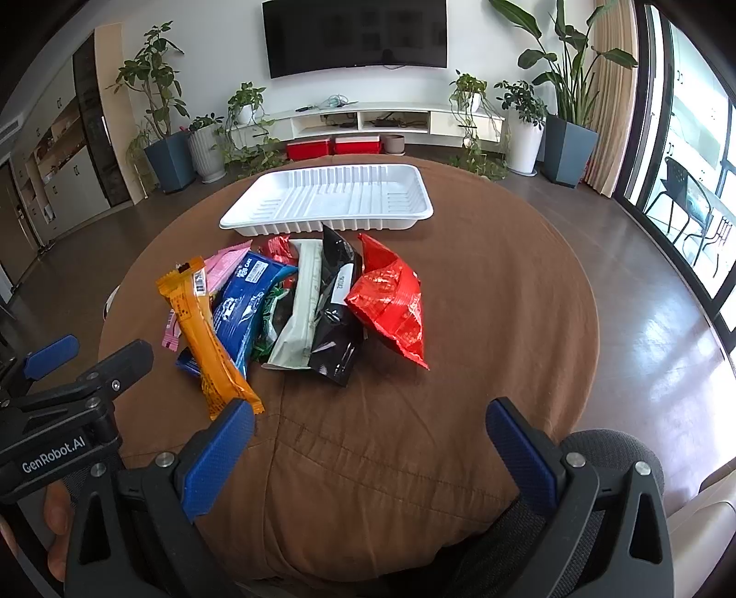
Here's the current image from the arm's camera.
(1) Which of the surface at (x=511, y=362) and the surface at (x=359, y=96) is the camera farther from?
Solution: The surface at (x=359, y=96).
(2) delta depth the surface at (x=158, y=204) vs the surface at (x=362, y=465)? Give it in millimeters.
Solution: 1638 millimeters.
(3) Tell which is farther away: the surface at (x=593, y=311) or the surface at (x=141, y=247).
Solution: The surface at (x=141, y=247).
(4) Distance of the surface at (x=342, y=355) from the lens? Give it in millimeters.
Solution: 183 millimeters.
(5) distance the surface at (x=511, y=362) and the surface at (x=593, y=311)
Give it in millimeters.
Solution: 136 millimeters.
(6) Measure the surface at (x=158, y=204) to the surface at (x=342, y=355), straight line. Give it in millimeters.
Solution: 2642 millimeters.
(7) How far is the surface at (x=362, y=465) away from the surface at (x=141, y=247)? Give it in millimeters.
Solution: 2008 millimeters.
